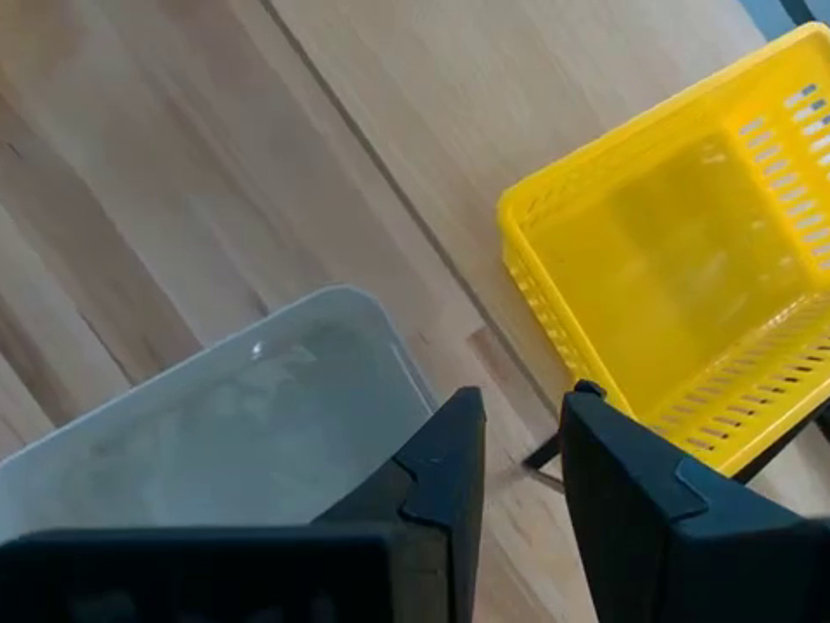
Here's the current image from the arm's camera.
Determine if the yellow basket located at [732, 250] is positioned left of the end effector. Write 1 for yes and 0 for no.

0

